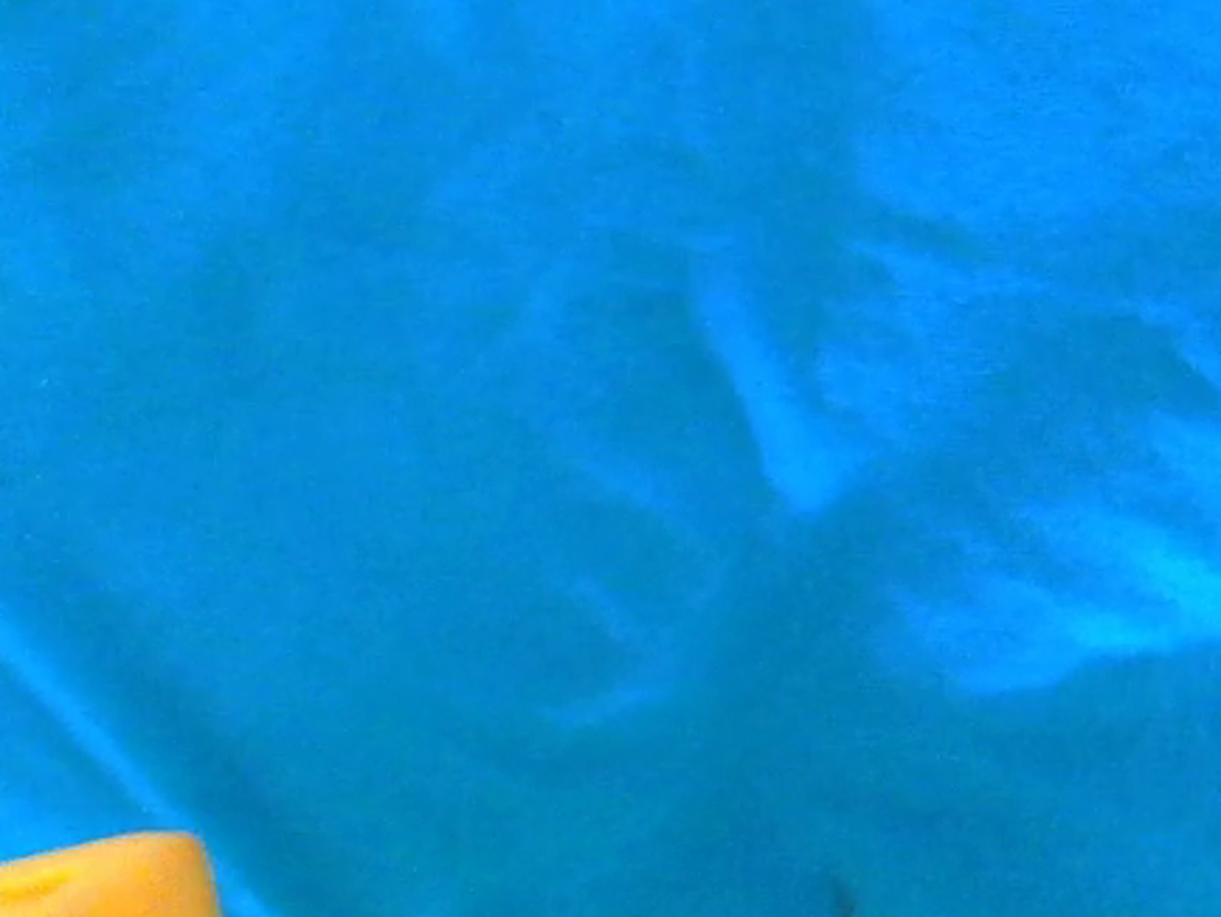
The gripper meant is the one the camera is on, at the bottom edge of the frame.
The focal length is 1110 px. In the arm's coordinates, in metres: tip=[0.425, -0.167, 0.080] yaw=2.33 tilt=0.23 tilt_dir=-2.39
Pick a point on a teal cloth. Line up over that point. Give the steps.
Teal cloth: pixel (735, 367)
Where the gripper would land: (736, 705)
Offset right in the image: about 0.000 m
Offset up in the image: about 0.040 m
Image right, in the arm's axes = (cos(yaw), sin(yaw)) = (cos(2.33), sin(2.33)) = (-0.688, 0.725)
Image up, in the arm's axes = (-sin(yaw), cos(yaw)) = (-0.725, -0.688)
Move = offset right * image right + offset up * image up = 0.000 * (-0.688, 0.725) + 0.040 * (-0.725, -0.688) = (-0.029, -0.028) m
Target = tip + move = (0.425, -0.167) + (-0.029, -0.028) = (0.396, -0.195) m
Length of the move = sqrt((-0.029)^2 + (-0.028)^2) = 0.040 m
Already lined up (within 0.02 m)? 0.040 >= 0.02, so no
